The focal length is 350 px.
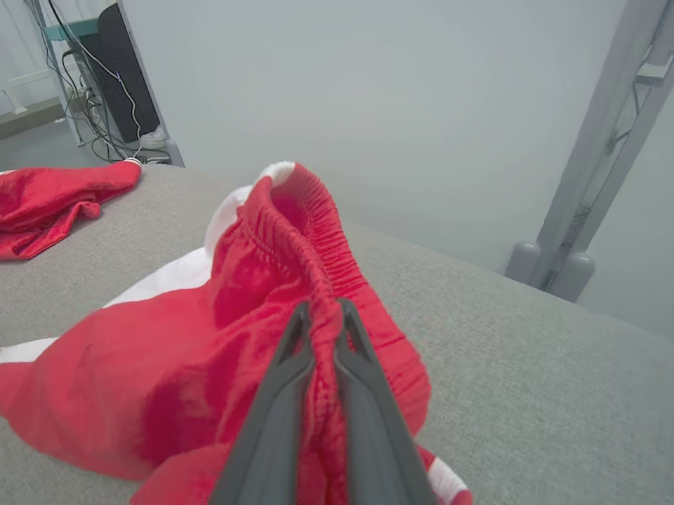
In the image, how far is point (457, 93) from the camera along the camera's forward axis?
505 mm

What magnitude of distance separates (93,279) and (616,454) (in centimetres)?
42.2

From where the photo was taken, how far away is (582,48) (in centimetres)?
40.7

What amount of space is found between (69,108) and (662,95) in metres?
1.932

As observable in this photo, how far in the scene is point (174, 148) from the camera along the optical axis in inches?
39.20

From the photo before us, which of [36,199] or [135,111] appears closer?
[36,199]

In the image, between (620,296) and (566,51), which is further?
(620,296)

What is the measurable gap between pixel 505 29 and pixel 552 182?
20.1 centimetres

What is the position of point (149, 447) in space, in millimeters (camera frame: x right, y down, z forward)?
(-88, 92, 151)

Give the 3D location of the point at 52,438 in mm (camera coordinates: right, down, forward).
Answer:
(-165, 108, 180)

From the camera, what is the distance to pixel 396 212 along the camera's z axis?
66.0 cm

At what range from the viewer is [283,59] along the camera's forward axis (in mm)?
641

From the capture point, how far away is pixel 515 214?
539mm

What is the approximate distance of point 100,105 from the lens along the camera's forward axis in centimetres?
140.3

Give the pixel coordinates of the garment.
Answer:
(207,378)

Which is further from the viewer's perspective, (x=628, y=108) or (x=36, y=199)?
(x=628, y=108)

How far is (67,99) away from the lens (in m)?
1.461

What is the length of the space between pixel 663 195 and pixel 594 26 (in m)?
0.214
